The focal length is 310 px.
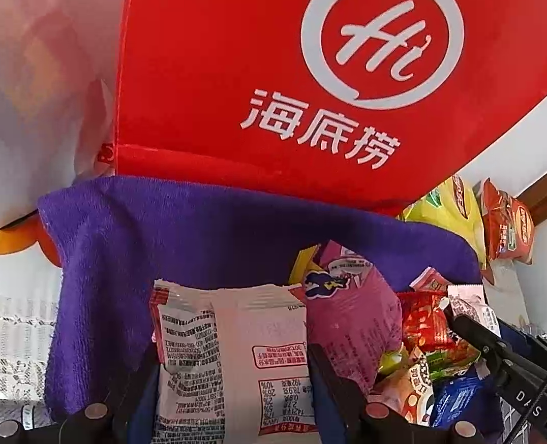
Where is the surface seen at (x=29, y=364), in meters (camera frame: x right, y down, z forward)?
(-0.129, 0.071, 0.115)

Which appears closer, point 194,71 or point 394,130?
point 194,71

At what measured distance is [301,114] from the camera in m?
0.159

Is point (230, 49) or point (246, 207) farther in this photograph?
point (246, 207)

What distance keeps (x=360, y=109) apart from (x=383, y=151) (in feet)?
0.121

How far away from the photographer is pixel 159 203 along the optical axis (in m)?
0.169

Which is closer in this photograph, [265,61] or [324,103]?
[265,61]

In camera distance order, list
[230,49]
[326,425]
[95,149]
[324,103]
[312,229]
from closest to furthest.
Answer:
[326,425]
[230,49]
[324,103]
[95,149]
[312,229]

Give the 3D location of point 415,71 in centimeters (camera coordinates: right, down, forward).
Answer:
(7.4, -7.9, 13.7)

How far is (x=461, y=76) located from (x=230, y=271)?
0.591ft

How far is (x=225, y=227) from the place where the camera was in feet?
0.617

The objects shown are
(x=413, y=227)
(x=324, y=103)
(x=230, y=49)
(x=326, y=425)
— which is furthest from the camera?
(x=413, y=227)

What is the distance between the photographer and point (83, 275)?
126 millimetres

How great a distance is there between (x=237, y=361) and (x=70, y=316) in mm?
84

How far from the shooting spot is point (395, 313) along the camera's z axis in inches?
5.93

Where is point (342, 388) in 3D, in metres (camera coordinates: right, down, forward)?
(0.022, 0.048, 0.081)

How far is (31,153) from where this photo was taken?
124 millimetres

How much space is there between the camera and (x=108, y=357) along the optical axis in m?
0.119

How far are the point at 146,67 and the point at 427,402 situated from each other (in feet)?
0.745

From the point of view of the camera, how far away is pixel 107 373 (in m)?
0.114

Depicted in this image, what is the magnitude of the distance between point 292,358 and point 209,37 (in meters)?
0.130

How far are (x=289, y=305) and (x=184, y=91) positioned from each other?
10.9 cm

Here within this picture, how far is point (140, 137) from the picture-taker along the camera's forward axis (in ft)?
0.514
